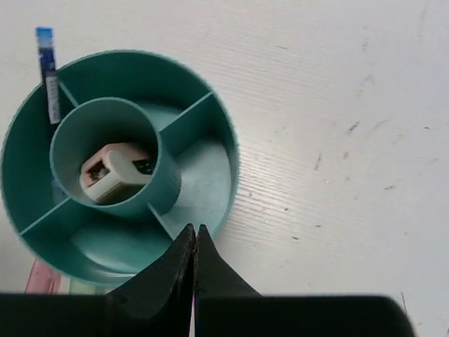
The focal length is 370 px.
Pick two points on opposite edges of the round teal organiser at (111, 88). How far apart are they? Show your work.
Real size ~ 14.8 cm
Edge pixels: (9, 219), (223, 105)
Size in pixels = sqrt((223 - 9)**2 + (219 - 105)**2) = 242 px
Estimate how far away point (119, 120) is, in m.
0.230
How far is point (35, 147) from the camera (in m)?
0.258
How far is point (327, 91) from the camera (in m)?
0.327
